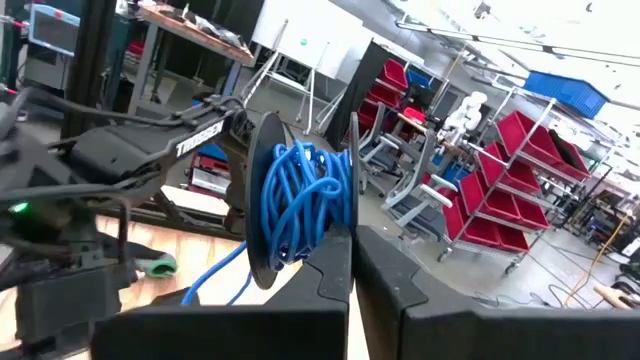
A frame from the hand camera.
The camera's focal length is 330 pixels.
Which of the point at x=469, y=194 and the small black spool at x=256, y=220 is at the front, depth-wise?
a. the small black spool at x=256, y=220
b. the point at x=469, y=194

a. the small black spool at x=256, y=220

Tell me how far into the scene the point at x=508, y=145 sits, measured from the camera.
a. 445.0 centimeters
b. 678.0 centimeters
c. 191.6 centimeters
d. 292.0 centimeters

d. 292.0 centimeters

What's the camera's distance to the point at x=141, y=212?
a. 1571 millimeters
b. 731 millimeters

b. 731 millimeters

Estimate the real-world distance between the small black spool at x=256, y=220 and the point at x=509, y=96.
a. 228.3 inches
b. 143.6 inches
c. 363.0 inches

b. 143.6 inches

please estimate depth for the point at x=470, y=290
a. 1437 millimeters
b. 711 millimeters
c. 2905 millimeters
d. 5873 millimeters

c. 2905 millimeters

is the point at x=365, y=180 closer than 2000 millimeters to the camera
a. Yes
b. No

b. No

